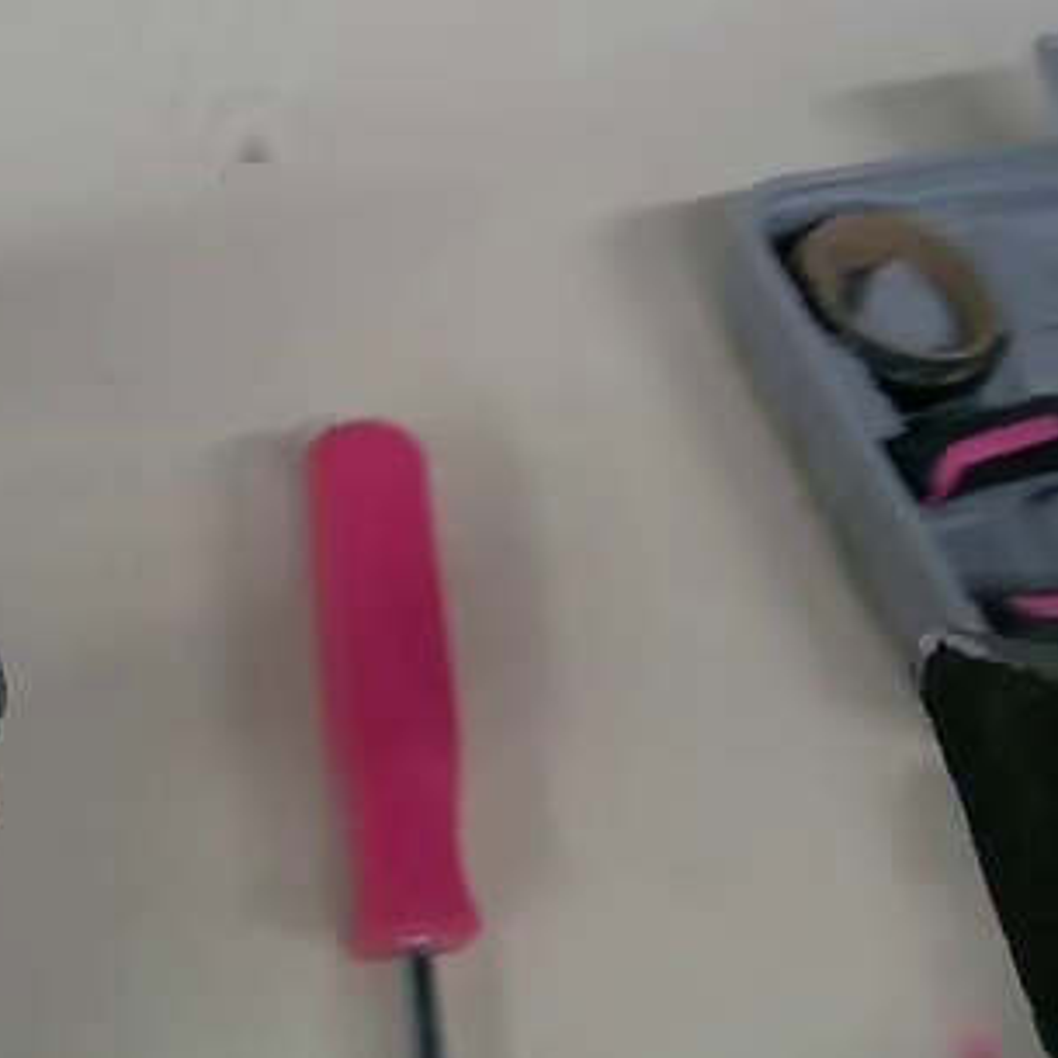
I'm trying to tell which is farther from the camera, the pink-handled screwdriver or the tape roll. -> the tape roll
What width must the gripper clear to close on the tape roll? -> 1.6 inches
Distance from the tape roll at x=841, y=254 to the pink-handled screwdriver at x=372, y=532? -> 4.3 inches
